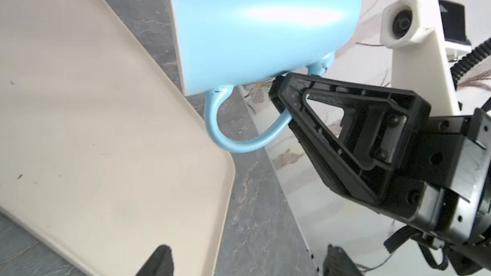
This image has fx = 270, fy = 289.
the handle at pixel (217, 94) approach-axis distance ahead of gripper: 0.06 m
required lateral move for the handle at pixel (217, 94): Left
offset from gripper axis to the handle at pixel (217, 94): Left by 0.02 m, then up by 0.03 m
